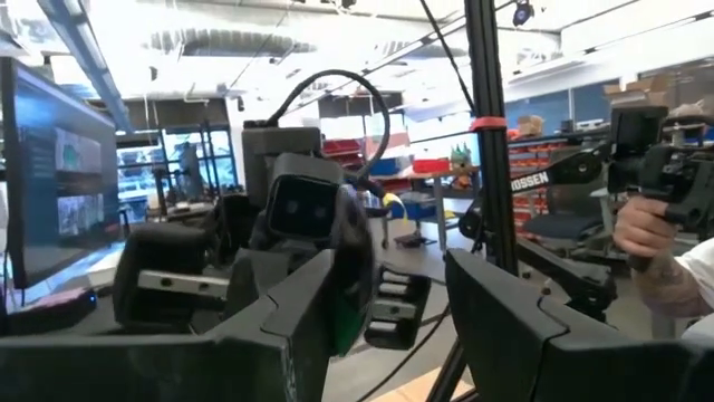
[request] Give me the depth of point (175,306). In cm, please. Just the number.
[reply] 21.8
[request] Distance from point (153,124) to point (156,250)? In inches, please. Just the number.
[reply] 208.7
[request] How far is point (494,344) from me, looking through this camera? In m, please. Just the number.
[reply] 0.074
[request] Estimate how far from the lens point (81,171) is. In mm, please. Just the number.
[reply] 927
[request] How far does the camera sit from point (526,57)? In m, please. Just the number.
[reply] 4.089
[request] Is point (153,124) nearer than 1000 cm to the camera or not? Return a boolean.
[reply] True
